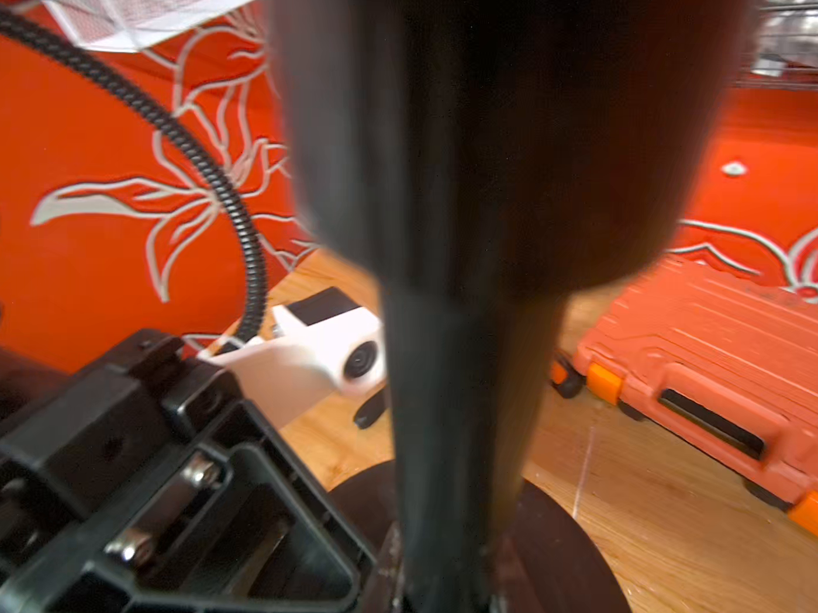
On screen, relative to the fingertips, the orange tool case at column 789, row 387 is higher.
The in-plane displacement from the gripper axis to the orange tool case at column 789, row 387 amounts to 30.1 centimeters to the right and 11.9 centimeters down.
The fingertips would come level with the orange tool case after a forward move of 22.7 centimeters.
